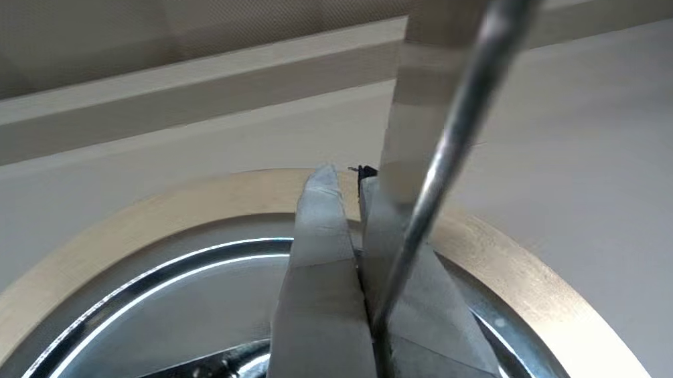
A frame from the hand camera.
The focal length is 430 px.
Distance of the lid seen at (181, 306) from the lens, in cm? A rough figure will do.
About 17 centimetres.
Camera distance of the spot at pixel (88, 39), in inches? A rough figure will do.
About 8 inches.
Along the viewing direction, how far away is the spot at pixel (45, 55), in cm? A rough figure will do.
About 19 centimetres.
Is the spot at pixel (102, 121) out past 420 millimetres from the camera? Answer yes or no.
No.
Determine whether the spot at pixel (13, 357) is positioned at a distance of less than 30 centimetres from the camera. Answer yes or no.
Yes.
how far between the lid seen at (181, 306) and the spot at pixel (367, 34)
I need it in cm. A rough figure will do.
About 15 centimetres.
